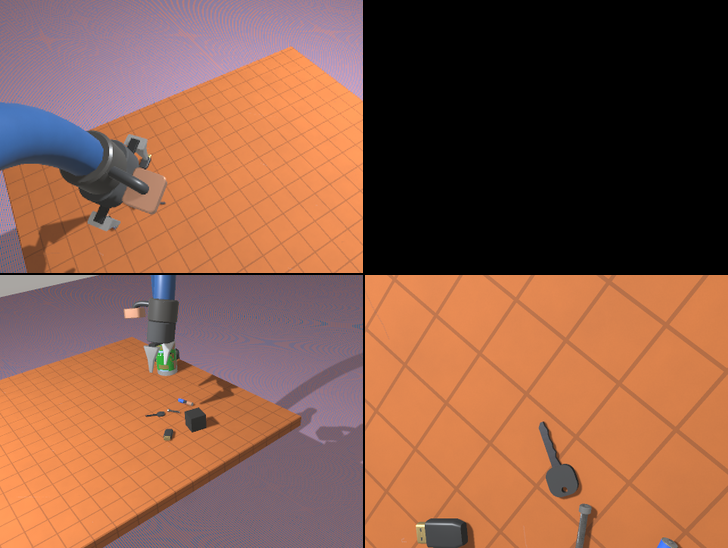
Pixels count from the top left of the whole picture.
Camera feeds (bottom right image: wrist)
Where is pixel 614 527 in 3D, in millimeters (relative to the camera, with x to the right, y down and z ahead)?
(43, 73, 233)

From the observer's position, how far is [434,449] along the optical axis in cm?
27.4

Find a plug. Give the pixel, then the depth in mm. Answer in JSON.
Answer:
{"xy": [442, 533], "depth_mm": 265}

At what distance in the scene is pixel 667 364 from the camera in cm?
21.5

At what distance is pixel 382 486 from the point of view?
292 mm

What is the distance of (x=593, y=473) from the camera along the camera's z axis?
0.23 m

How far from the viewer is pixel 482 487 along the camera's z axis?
0.864 feet

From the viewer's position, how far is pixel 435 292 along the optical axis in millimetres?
265

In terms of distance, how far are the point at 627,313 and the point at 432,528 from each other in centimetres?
19.8

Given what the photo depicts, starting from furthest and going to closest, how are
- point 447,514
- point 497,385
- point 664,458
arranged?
point 447,514, point 497,385, point 664,458

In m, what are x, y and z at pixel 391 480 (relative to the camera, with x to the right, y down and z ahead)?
(-0.117, 0.052, 0.289)

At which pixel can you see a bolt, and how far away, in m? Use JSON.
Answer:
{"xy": [582, 524], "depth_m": 0.233}

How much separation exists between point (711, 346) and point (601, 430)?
0.08 m

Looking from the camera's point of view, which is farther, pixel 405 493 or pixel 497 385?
pixel 405 493

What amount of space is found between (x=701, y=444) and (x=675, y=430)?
17 mm

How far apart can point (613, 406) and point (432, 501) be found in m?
0.15

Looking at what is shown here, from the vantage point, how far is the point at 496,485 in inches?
10.21

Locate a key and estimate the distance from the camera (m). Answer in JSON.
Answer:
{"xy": [558, 470], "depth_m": 0.239}

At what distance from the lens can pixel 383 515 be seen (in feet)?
0.96

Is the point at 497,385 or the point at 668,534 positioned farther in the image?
the point at 497,385
